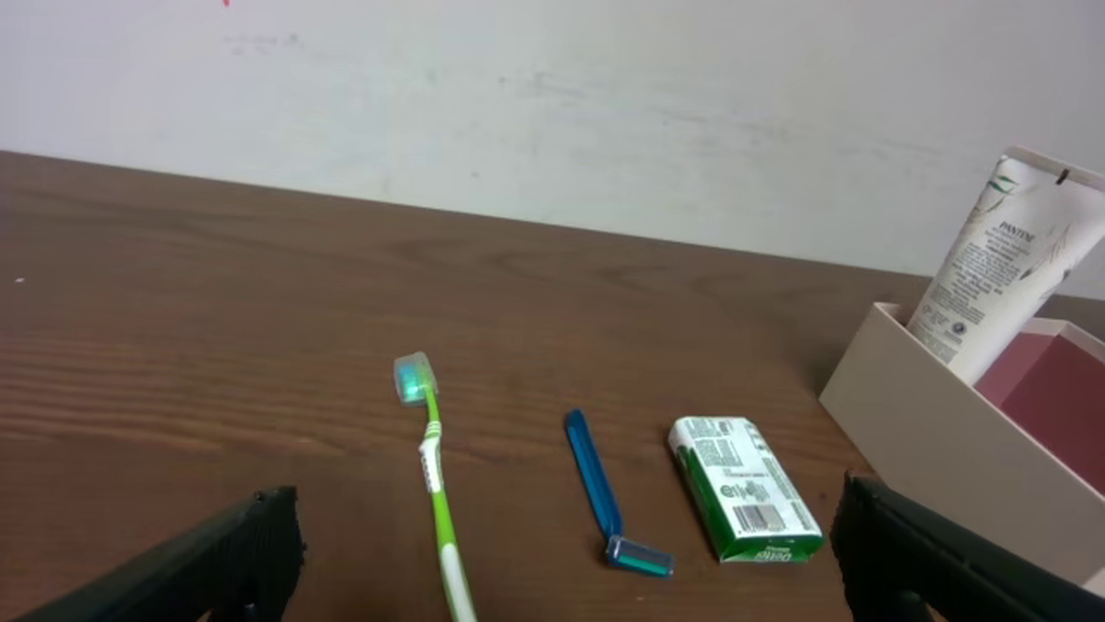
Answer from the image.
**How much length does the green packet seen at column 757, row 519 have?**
Based on the photo, the length of the green packet seen at column 757, row 519 is estimated at 8.6 centimeters.

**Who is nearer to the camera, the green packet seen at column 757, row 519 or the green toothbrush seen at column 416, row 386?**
In the comparison between the green packet seen at column 757, row 519 and the green toothbrush seen at column 416, row 386, the closer to the camera is the green packet.

